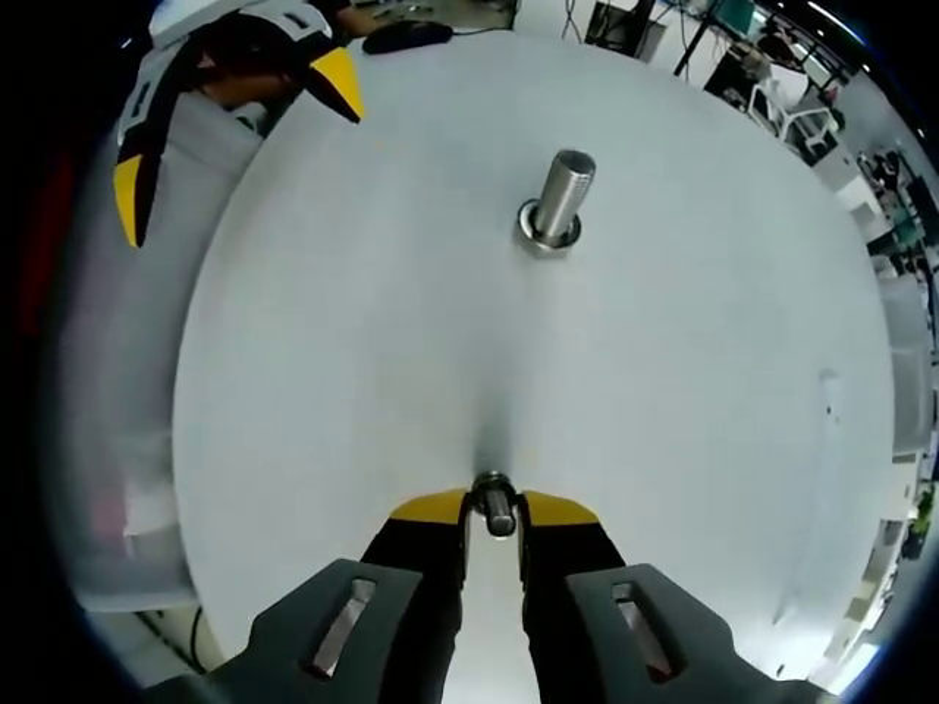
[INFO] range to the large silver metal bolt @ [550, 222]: 0.140 m
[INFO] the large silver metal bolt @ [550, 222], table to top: 0.067 m
